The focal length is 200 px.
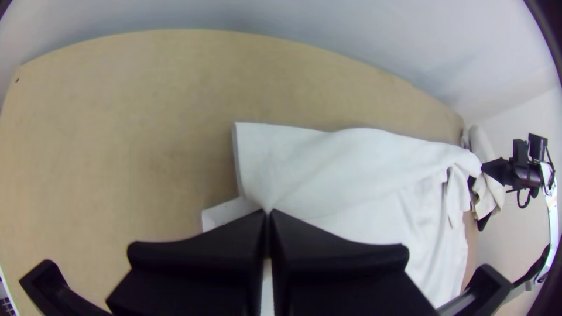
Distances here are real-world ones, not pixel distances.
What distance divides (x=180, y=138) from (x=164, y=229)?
0.237ft

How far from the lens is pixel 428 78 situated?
1.243 ft

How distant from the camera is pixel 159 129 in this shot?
146mm

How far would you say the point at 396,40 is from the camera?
0.827 ft

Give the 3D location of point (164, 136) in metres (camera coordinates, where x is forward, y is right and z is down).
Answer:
(0.146, -0.081, -0.020)

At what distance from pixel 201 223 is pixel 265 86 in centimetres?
13.7

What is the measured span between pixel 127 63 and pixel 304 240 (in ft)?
0.68

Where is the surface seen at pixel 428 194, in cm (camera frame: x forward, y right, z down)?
(24.4, 25.8, 5.2)

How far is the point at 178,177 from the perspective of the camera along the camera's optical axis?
0.474 ft

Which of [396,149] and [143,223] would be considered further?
[396,149]

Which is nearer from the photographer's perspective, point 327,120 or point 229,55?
point 229,55

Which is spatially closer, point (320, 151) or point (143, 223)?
point (143, 223)

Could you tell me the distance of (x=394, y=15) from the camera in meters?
0.20

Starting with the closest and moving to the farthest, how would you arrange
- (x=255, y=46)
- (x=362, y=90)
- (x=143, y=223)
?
(x=143, y=223) < (x=255, y=46) < (x=362, y=90)

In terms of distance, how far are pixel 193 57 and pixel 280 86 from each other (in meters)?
0.09

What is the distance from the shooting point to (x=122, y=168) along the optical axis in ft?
0.42

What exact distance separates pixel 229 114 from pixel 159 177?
7.9cm

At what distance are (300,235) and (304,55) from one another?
0.716 feet

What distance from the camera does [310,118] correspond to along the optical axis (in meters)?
0.20

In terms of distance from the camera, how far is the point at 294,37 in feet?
0.81

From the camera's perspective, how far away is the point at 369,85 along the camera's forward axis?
0.25 metres

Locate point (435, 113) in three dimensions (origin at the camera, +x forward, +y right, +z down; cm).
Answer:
(34.3, 39.9, -11.5)

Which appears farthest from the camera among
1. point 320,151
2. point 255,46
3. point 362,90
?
point 362,90
